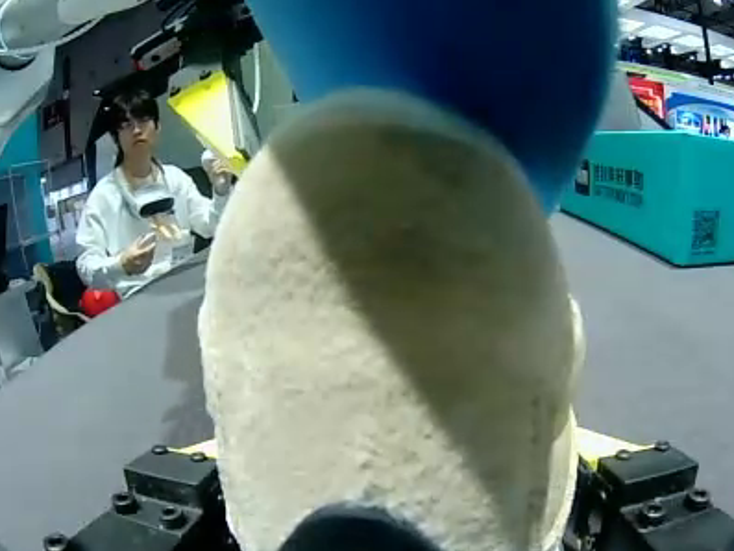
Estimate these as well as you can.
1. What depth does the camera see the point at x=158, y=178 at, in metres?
Approximately 1.310 metres.
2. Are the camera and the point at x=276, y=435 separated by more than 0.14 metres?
no
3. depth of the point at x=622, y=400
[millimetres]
153 millimetres.
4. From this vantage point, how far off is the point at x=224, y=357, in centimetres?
Its depth is about 6.1 centimetres.
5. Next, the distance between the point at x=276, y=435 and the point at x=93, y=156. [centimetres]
That's roughly 358.5 centimetres.
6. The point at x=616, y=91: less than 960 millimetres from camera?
yes
